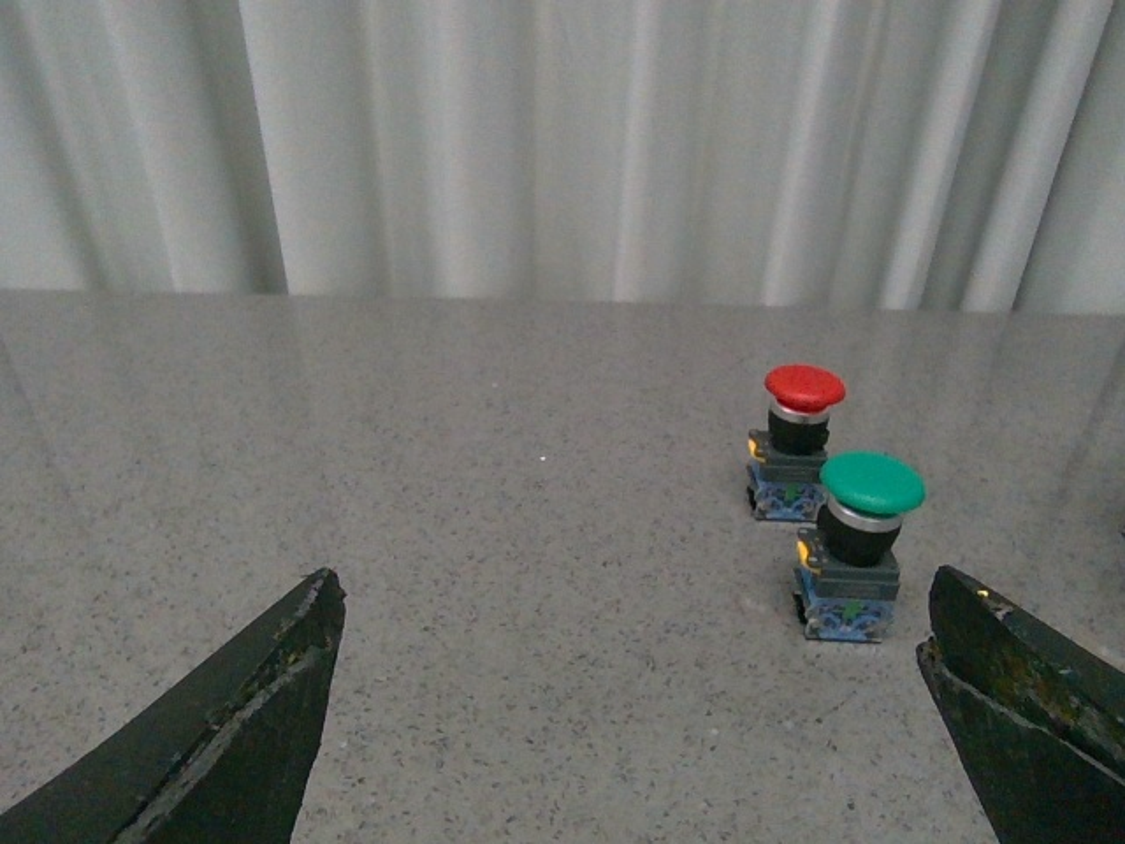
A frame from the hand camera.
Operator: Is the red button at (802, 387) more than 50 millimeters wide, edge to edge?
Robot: no
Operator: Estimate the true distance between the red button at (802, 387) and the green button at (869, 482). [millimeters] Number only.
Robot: 87
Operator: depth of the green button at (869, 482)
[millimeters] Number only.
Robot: 258
